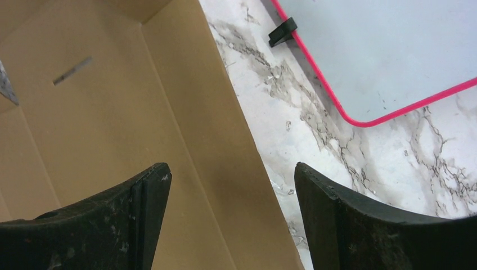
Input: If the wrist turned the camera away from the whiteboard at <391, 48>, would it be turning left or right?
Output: left
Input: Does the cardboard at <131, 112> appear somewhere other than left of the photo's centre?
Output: no
